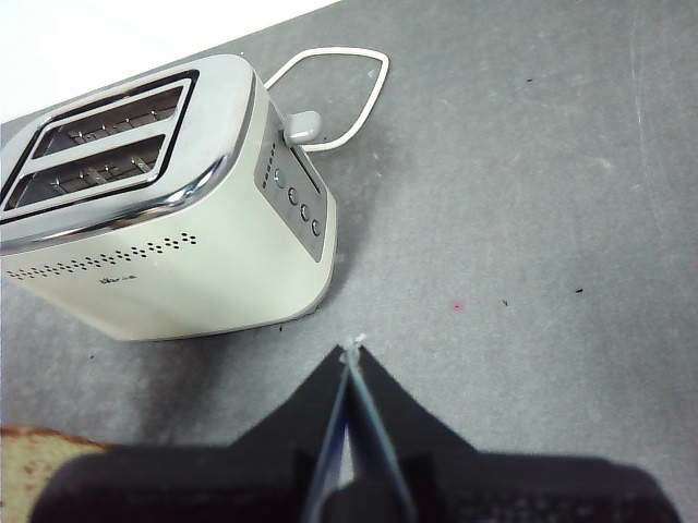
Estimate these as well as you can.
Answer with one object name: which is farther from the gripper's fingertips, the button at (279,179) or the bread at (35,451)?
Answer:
The button.
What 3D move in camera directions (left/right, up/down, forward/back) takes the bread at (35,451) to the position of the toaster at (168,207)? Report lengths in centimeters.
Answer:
3.4 cm to the right / 12.1 cm up / 7.3 cm forward.
